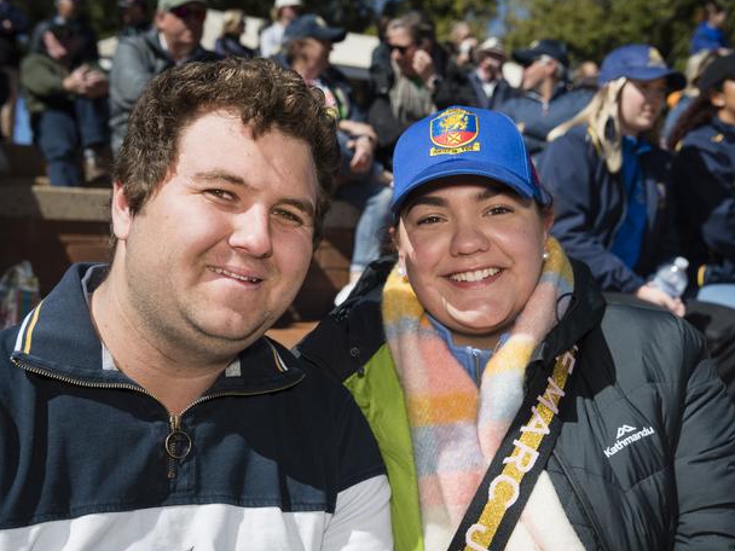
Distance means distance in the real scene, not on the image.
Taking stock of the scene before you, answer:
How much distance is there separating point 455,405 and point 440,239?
53cm

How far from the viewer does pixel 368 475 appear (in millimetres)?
2214

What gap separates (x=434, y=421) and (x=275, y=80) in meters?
1.10

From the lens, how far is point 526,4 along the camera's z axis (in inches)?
1056

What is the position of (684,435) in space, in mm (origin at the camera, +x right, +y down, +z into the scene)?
(947, 478, 2494)

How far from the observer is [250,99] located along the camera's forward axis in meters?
2.06

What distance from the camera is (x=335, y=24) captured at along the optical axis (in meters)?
25.5

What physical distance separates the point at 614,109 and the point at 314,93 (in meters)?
2.80

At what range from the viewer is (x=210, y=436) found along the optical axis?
2.04 metres

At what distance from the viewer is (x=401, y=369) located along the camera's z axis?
2.64 m

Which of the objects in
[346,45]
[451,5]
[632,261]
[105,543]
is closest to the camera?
[105,543]

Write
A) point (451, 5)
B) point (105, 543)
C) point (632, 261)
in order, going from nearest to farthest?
point (105, 543)
point (632, 261)
point (451, 5)

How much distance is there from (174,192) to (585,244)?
2.74m

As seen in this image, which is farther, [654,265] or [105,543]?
[654,265]

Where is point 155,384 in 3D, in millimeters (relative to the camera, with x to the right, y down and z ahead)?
(-521, 268, 2048)

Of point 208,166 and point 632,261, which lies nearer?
point 208,166

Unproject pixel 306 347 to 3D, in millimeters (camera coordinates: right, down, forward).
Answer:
(-190, 223, 2593)

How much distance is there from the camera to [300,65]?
6152 millimetres

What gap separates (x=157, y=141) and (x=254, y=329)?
1.77 feet

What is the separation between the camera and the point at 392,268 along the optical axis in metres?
3.05

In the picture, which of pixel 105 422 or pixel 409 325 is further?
pixel 409 325

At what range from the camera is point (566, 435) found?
2462 mm

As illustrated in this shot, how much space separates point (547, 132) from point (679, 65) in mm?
19648
